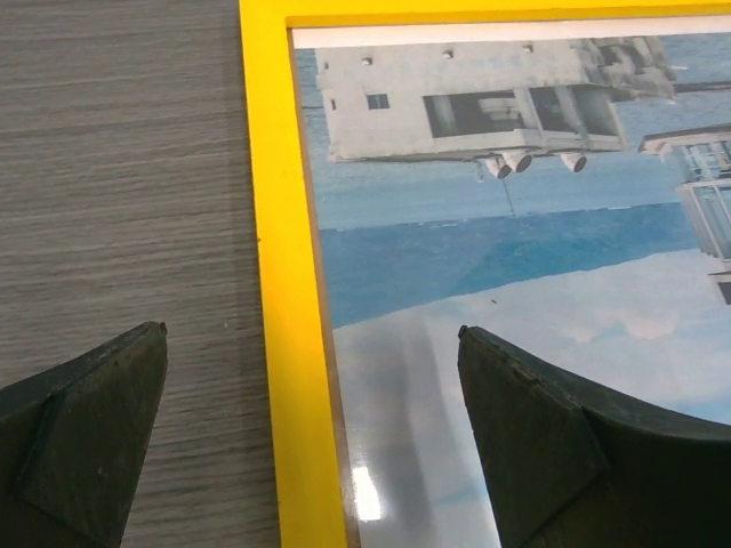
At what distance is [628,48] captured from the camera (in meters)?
0.275

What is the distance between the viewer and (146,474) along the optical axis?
16.3cm

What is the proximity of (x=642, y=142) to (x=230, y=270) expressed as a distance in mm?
206

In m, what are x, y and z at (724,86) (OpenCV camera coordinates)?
(0.185, -0.097, 0.272)

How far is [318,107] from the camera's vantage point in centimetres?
23.2

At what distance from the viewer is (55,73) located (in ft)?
0.723

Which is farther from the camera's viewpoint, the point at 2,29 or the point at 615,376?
the point at 2,29

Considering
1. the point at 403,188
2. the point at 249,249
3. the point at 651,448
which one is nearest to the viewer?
the point at 651,448

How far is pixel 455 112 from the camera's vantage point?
0.242m

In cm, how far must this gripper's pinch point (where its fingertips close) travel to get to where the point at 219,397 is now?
5.4

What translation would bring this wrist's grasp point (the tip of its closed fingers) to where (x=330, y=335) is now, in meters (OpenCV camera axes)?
(0.002, 0.005, 0.043)

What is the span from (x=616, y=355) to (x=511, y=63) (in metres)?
0.152

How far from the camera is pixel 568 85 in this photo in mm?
259

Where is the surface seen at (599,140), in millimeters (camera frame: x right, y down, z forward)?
(111, -64, 247)

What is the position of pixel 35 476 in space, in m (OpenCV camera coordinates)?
(-0.055, 0.034, 0.076)

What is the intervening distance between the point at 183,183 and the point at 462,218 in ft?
0.401

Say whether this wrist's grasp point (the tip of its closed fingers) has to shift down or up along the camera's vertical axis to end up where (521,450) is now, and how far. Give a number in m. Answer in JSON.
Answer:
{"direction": "down", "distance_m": 0.019}

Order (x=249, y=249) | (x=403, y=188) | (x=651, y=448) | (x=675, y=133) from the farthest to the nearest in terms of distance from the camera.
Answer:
(x=675, y=133), (x=403, y=188), (x=249, y=249), (x=651, y=448)

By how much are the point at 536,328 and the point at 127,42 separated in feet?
0.762

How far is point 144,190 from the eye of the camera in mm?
204

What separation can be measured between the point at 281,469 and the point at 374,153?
0.460ft

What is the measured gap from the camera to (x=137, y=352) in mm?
122

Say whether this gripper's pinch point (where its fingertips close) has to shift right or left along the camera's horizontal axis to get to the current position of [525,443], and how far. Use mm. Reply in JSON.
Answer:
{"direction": "right", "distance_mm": 50}

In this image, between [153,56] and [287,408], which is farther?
[153,56]

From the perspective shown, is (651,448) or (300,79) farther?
(300,79)

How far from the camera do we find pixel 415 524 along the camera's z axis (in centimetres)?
17.1

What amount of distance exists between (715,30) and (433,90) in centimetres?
16.9
